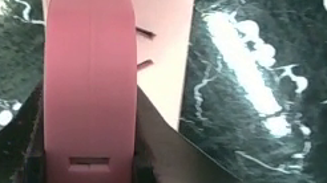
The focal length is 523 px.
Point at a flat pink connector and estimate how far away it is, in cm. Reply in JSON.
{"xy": [91, 128], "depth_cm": 9.9}
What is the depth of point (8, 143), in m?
0.097
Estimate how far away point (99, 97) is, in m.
0.098
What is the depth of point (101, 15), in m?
0.101
